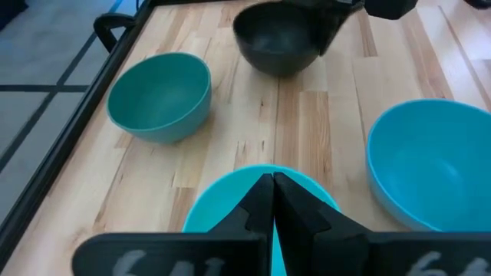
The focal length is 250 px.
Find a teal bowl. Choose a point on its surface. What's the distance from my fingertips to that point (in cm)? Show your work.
Where the fingertips would meet: pixel (270, 184), depth ≈ 11.0 cm
Teal bowl: pixel (159, 100), depth ≈ 40.6 cm
Forward = object depth − fingertip depth = 40.6 − 11.0 = 29.6 cm
Right of the fingertips ≈ -15.5 cm
Down from the fingertips ≈ -8.5 cm
Straight-line distance = √(forward² + right² + down²) = √(29.6² + (-15.5)² + (-8.5)²) = 34.5 cm
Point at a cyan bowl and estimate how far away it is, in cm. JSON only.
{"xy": [428, 142], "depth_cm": 29.4}
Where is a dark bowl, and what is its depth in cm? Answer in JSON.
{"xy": [273, 31], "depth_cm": 41.7}
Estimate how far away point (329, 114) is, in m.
0.37
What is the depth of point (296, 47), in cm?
41.4
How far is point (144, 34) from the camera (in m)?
0.56
